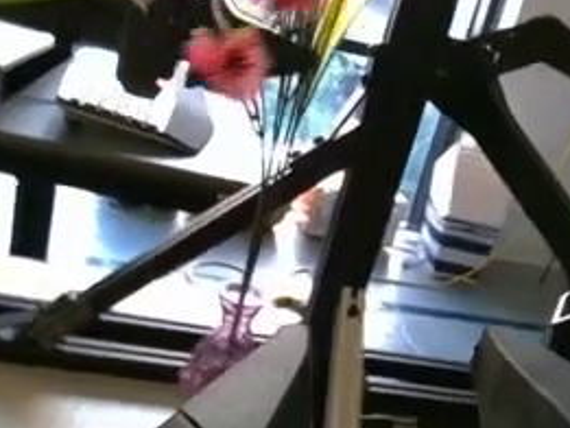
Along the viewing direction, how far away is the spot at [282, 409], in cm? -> It's 7.7 cm away.
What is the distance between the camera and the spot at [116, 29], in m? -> Roughly 0.388 m.
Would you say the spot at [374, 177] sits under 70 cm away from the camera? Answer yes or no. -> Yes.
